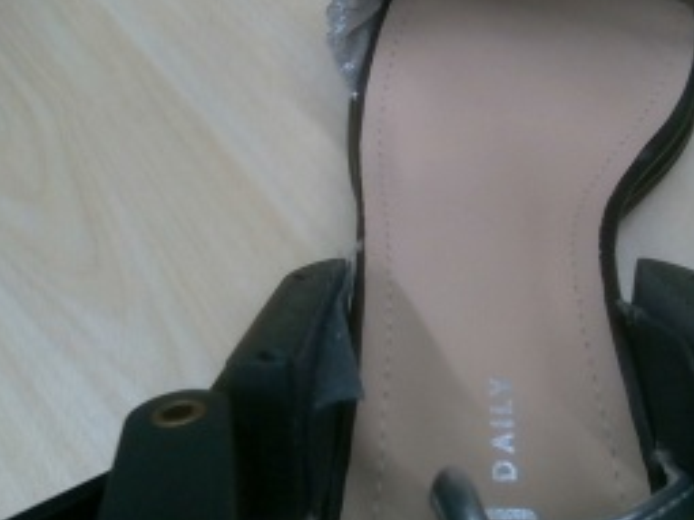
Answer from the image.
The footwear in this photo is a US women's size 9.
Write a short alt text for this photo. Close-up of a sandal on a wooden surface
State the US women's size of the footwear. Size 9
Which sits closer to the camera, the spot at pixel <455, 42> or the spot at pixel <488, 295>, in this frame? the spot at pixel <488, 295>
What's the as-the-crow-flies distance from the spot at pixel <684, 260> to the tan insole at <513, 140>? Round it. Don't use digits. five centimetres
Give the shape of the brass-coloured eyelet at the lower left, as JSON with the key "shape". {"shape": "round ring"}
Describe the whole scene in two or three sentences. A sandal with a pinkish-tan stitched insole and dark edges lies on a pale wood-grain surface, seen from above. Dark straps or side pieces flank it near the bottom, one with a brass-coloured eyelet, and pale letters on the insole read "DAILY". A bit of clear, crinkled plastic shows at the top, beside the sandal's edge.
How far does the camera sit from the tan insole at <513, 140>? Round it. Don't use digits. thirteen centimetres
